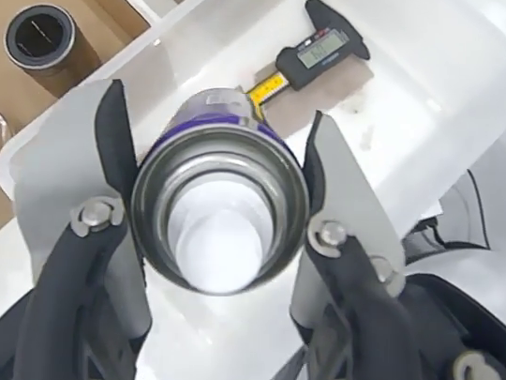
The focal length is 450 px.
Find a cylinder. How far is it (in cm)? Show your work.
Location: (45, 42)
Opposite edges: (21, 68), (76, 26)
Size in pixels = sqrt((76 - 21)**2 + (68 - 26)**2) = 69 px
Real size ~ 4.7 cm
Distance from the camera = focal length * real size / size in pixels = 450 * 4.7 / 69 = 30.7 cm
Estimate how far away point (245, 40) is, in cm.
38.5
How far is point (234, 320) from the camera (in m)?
0.333
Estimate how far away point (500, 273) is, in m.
0.738
